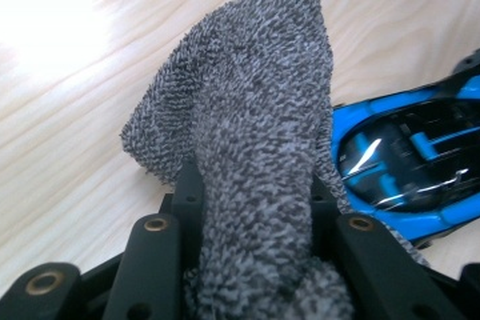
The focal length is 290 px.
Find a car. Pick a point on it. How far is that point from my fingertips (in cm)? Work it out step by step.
Where the fingertips would meet: pixel (239, 179), depth ≈ 11.4 cm
Car: pixel (414, 146), depth ≈ 11.4 cm
Ahead = object depth − fingertip depth = 11.4 − 11.4 = 0.0 cm
Right of the fingertips ≈ 6.9 cm
Down from the fingertips ≈ -1.3 cm
Distance = √(ahead² + right² + down²) = √(0.0² + 6.9² + (-1.3)²) = 7.0 cm
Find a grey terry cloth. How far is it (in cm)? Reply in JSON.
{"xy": [235, 110], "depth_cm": 7.6}
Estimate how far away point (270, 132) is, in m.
0.070
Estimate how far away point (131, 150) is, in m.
0.104
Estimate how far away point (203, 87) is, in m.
0.091
